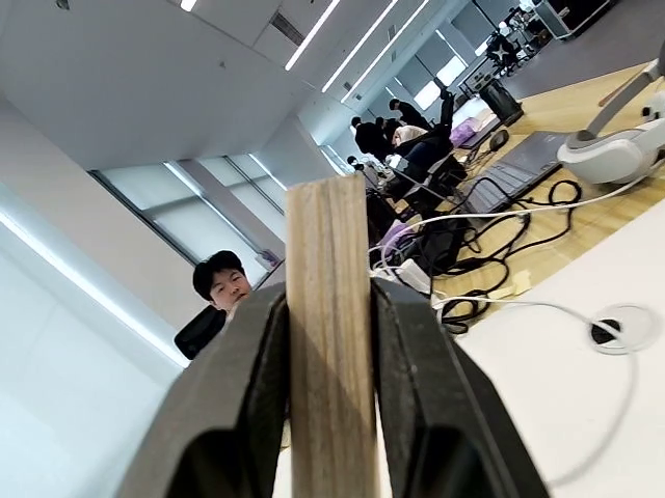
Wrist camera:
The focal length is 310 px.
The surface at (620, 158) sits 393 millimeters from the camera.
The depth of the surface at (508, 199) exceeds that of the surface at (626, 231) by 302 millimeters.
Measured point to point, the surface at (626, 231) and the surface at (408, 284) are 302 millimeters apart.
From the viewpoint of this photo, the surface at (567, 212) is 484 millimeters away.
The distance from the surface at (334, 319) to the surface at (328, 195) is 34 millimeters.
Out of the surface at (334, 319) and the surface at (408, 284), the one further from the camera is the surface at (408, 284).
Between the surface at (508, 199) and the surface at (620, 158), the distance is 264 millimeters.
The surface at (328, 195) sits 89 millimeters from the camera.
